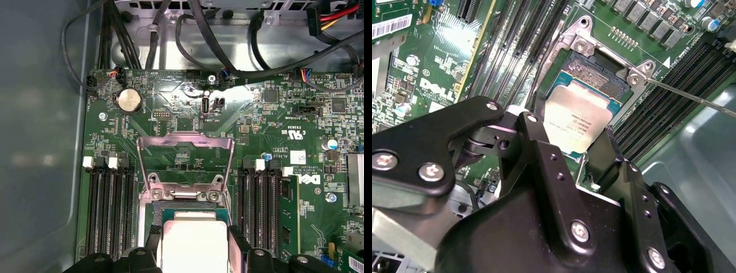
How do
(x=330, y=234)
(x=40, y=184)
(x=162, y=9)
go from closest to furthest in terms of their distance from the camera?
(x=40, y=184) → (x=330, y=234) → (x=162, y=9)

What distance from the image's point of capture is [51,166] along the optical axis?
0.16 meters

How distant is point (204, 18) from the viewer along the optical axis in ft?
0.45

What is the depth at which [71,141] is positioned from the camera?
0.597ft

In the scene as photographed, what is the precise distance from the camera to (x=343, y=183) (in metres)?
0.19

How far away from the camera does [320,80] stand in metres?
0.20

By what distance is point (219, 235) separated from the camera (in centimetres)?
13.8

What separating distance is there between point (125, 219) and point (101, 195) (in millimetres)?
28

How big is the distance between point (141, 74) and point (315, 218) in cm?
19.2

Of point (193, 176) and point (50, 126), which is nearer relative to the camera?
point (50, 126)

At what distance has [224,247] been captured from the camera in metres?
0.14

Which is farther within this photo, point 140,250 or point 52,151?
point 52,151

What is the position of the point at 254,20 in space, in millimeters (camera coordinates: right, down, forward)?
(70, -113, 212)

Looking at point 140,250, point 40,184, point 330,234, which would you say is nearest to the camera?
point 140,250

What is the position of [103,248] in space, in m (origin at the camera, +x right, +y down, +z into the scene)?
(-0.065, 0.090, 0.184)

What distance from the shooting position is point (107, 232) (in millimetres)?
186

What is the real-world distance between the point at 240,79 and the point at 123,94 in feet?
0.34

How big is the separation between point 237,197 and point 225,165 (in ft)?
0.09

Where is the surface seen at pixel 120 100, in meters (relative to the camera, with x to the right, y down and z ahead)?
(-0.053, -0.033, 0.194)

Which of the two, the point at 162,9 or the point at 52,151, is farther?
the point at 162,9

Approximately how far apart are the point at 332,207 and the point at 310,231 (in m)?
0.03

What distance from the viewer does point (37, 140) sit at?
0.461ft

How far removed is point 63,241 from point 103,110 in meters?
0.11
